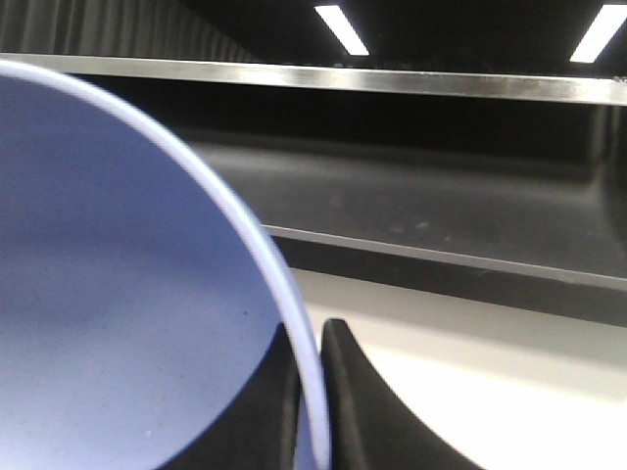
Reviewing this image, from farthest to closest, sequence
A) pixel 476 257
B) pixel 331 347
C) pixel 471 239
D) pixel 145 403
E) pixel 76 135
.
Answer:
pixel 471 239
pixel 476 257
pixel 145 403
pixel 76 135
pixel 331 347

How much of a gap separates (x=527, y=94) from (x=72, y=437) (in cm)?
27.9

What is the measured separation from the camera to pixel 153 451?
0.146m

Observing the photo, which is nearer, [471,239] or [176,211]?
[176,211]

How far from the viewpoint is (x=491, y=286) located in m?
0.316

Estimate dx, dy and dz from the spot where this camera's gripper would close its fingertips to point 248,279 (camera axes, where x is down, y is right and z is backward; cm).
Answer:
(-1.6, -2.0, -1.7)

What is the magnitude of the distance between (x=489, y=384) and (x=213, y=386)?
0.271 meters

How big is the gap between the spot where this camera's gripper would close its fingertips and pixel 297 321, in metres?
0.027

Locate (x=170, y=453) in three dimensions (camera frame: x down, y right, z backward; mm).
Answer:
(69, -44, -145)

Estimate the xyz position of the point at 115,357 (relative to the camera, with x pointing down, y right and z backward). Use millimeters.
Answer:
(41, -63, -150)

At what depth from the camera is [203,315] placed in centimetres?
14.3

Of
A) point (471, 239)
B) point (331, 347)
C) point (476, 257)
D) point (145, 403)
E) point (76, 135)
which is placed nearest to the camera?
point (331, 347)

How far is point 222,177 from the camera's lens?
39.4 cm

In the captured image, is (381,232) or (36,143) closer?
(36,143)

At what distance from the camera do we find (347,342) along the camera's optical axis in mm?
101

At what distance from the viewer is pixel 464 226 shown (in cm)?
33.8

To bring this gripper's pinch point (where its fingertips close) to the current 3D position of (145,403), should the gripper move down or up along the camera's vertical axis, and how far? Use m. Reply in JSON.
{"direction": "down", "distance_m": 0.023}

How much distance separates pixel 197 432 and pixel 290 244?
0.213m

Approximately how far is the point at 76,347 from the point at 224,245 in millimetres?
61

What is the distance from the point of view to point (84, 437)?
0.484ft

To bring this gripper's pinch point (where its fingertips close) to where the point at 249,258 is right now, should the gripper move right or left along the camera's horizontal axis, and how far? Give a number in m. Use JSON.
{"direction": "left", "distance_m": 0.019}

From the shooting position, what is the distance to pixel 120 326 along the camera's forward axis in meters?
0.150

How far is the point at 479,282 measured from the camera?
31.7 cm

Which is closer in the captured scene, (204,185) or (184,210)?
(204,185)

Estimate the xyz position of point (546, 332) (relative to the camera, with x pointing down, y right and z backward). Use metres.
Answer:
(0.079, 0.167, -0.353)

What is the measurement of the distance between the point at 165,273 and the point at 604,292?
0.873 ft

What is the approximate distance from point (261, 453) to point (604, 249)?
30.3 cm
